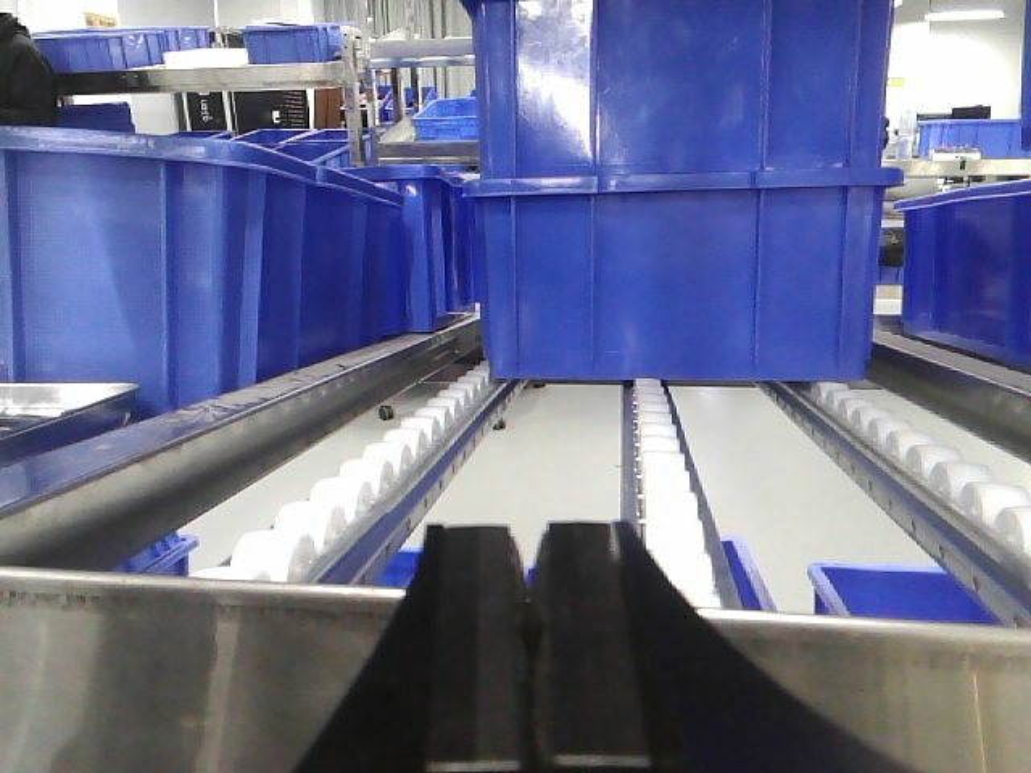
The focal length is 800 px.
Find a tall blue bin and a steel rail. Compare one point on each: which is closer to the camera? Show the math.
Tall blue bin: at (677, 210), depth ≈ 62.1 cm
Steel rail: at (195, 675), depth ≈ 18.1 cm
Compare the depths: 18.1 < 62.1
Answer: steel rail
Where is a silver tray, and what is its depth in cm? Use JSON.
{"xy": [49, 403], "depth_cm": 45.7}
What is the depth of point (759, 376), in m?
0.66
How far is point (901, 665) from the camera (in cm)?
17.2
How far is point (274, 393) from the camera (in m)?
0.53
